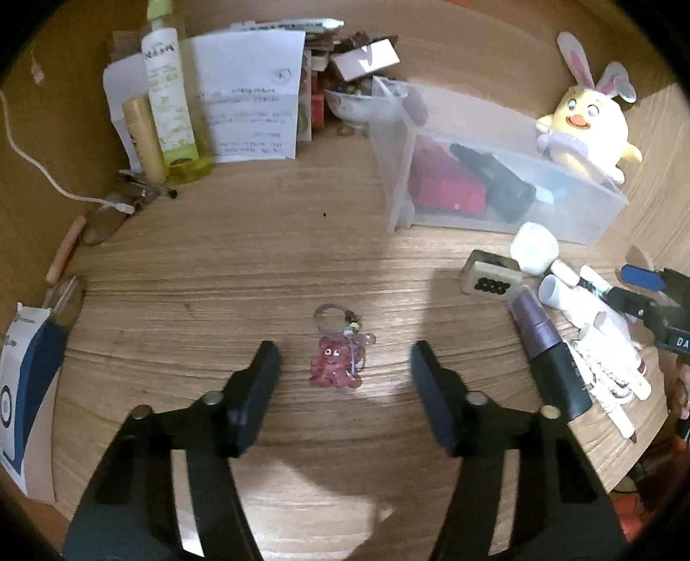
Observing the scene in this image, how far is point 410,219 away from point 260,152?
16.7 cm

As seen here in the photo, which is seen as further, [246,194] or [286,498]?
[246,194]

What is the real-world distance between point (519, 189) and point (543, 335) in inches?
4.02

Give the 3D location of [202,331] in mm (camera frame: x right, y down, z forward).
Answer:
(-80, 28, 131)

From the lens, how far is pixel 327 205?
198 mm

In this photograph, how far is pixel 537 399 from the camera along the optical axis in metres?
0.11

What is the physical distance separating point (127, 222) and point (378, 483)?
27.6cm

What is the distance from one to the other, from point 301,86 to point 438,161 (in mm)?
182

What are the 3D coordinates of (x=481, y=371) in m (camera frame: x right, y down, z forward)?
(0.074, 0.049, 0.125)

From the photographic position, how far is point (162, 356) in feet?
0.39

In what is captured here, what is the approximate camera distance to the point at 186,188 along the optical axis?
212 millimetres

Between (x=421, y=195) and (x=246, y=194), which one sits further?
(x=246, y=194)

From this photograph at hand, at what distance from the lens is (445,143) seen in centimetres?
12.5

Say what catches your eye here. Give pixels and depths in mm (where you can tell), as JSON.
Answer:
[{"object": "worktop", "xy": [242, 259], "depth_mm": 162}, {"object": "pink charm", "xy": [337, 363], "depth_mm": 125}, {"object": "clear bin", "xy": [492, 186]}]

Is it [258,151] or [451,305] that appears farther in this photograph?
[258,151]

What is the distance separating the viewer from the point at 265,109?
19.9 cm

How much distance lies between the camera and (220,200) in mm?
200

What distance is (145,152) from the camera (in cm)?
17.9
